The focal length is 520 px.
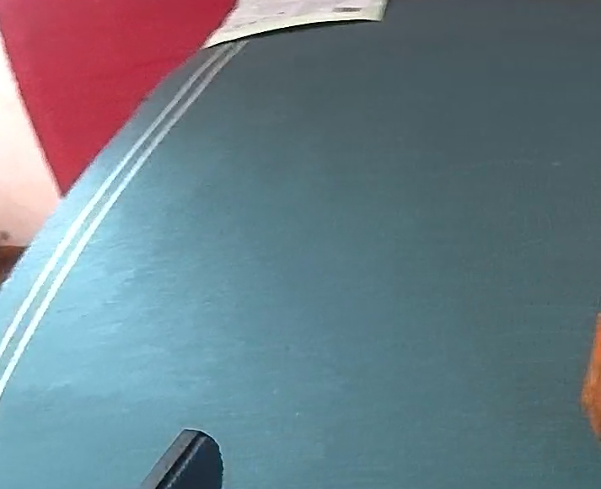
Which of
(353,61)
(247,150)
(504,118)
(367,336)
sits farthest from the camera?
(353,61)

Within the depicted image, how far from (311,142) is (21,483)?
197 millimetres

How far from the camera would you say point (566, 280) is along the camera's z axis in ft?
0.503

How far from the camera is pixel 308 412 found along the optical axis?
0.147 meters

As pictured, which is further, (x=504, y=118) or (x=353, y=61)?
(x=353, y=61)

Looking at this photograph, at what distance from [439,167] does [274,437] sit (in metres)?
0.131

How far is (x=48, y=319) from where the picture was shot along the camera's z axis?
0.702 feet

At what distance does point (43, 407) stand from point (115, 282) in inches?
2.45

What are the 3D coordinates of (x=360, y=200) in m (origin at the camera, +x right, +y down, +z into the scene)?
(0.024, -0.018, 0.211)

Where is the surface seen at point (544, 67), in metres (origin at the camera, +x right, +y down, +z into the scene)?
(0.132, -0.103, 0.260)

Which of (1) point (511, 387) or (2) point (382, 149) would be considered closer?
(1) point (511, 387)

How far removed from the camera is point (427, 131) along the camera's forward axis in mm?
235

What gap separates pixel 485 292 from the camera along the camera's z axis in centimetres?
16.0

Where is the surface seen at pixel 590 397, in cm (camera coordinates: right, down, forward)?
(7.4, 4.0, 11.5)

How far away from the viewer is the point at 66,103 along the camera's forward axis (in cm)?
68.3

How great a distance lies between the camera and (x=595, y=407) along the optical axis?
0.363 feet

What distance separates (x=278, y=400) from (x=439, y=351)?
0.051m

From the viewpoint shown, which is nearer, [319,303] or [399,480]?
[399,480]

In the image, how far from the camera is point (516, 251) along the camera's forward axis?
0.168 m

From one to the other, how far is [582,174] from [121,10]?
1.840ft

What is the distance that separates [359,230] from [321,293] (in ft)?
0.106

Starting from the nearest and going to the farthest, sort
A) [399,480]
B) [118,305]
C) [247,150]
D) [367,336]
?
[399,480]
[367,336]
[118,305]
[247,150]

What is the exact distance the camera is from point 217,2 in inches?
20.35
